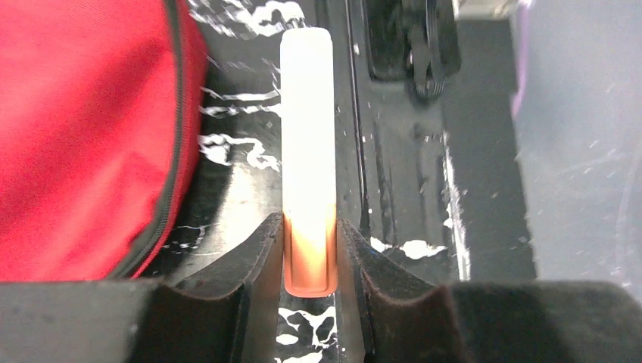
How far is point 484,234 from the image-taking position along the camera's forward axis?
235 millimetres

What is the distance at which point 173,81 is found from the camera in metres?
0.187

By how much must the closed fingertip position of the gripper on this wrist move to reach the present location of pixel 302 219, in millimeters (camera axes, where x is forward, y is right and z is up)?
(-12, -3, 3)

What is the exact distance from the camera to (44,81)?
0.165m

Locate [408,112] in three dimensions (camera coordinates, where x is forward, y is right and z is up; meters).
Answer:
(0.249, 0.071, 0.055)

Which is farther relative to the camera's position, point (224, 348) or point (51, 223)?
point (51, 223)

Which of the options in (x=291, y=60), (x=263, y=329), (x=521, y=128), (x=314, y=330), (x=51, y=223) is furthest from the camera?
(x=521, y=128)

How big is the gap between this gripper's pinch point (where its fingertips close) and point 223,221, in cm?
10.6

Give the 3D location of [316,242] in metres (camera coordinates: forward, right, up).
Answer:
(0.136, 0.001, -0.024)

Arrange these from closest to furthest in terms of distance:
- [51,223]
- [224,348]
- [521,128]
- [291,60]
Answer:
[224,348] < [291,60] < [51,223] < [521,128]

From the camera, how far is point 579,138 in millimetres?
246

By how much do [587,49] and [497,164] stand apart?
0.404ft

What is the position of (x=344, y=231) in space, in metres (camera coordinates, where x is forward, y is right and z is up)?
(0.119, 0.011, -0.017)

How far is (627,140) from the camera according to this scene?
0.246 metres

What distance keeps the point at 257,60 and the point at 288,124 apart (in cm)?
13.5

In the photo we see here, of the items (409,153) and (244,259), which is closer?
(244,259)

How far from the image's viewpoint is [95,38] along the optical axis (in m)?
0.171

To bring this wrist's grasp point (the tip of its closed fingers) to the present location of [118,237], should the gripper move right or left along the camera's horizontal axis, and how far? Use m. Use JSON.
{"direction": "left", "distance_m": 0.105}

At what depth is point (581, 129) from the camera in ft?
0.811

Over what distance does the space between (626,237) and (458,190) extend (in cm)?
12.8

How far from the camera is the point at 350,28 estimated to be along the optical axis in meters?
0.256

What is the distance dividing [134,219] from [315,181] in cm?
10.9

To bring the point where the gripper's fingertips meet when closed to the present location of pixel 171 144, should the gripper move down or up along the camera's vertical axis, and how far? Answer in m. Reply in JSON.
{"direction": "up", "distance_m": 0.041}

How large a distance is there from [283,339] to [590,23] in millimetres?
340

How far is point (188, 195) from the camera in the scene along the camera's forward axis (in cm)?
23.6

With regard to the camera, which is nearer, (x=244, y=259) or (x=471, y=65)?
(x=244, y=259)

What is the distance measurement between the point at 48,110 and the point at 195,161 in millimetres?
87
